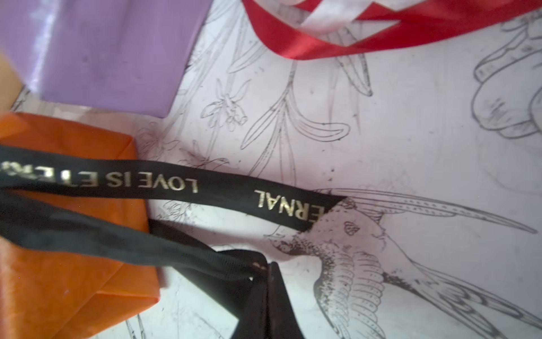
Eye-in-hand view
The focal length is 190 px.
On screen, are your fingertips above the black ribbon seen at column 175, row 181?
no
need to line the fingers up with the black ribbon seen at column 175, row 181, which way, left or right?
left
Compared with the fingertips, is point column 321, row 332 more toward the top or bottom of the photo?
bottom
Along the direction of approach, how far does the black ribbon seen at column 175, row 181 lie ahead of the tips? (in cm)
5 cm
